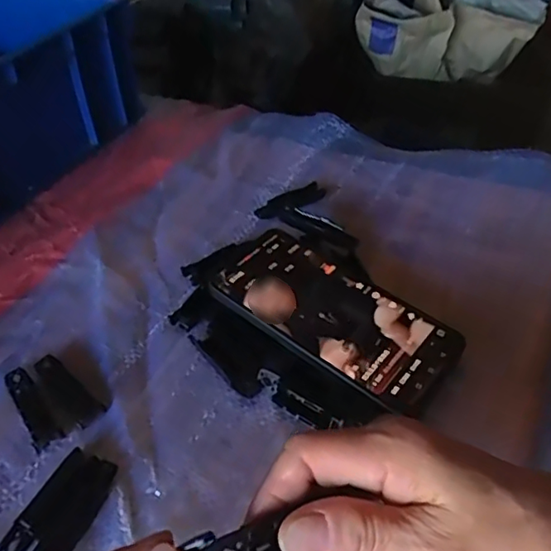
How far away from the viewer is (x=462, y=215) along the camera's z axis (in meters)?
0.478

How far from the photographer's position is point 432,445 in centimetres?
21.0

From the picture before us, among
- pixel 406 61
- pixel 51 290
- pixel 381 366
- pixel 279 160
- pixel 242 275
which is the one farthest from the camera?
pixel 406 61

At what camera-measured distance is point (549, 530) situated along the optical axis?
207 mm

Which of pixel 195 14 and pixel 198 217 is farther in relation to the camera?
pixel 195 14

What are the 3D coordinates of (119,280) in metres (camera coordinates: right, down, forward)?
(-0.120, 0.004, 0.431)

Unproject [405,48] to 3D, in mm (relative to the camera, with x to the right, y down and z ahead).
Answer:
(240, -417, 1028)

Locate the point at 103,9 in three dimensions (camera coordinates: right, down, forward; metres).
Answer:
(-0.163, -0.253, 0.531)

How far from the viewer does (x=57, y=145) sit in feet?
1.771

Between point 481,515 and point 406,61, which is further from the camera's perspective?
point 406,61

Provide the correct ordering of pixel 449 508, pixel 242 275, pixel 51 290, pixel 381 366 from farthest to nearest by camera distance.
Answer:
pixel 51 290 → pixel 242 275 → pixel 381 366 → pixel 449 508

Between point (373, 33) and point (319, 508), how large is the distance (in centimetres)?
97.6

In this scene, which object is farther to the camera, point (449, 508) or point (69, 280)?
point (69, 280)

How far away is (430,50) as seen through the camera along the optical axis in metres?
1.032

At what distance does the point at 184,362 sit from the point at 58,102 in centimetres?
30.2

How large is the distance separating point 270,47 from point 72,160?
726mm

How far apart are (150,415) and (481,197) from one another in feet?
1.097

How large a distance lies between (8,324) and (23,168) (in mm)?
170

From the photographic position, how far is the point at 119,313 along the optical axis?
409 millimetres

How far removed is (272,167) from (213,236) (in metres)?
0.109

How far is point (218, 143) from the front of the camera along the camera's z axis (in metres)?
0.578

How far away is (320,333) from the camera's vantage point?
0.360 metres

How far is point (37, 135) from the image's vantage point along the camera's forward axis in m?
0.515
